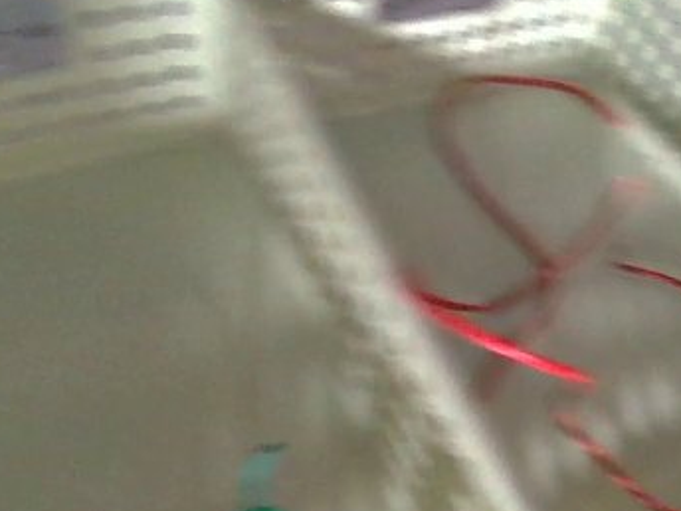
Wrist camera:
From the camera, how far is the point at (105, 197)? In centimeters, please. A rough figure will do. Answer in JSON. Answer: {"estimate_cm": 36}
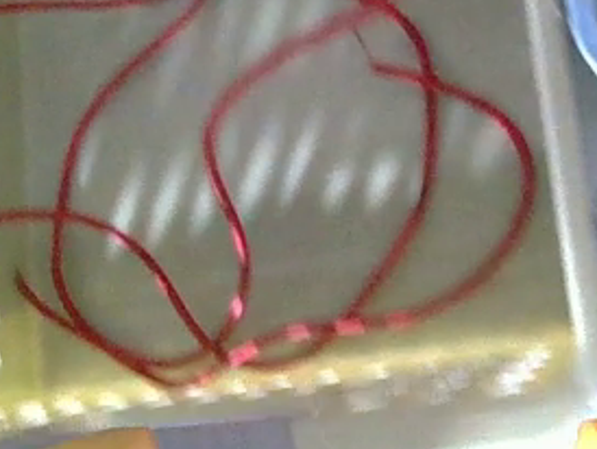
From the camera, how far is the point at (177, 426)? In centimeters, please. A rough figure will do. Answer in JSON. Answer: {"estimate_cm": 19}
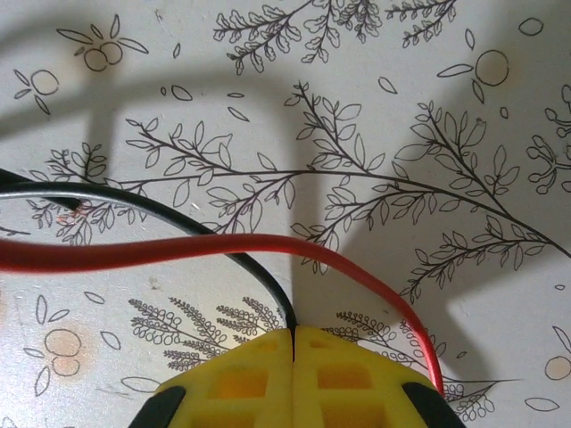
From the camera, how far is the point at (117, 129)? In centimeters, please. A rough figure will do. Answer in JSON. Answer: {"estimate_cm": 8}
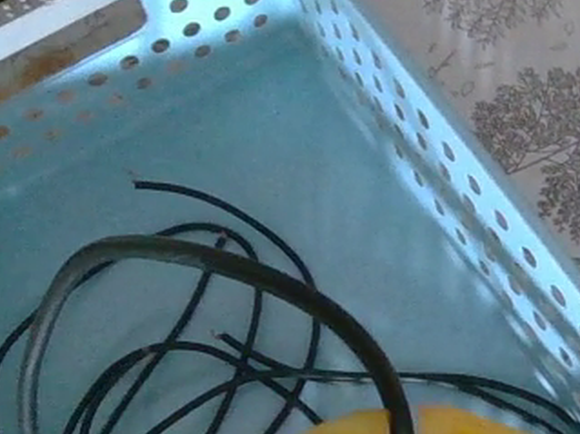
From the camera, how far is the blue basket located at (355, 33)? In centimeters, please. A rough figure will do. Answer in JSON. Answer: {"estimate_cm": 26}
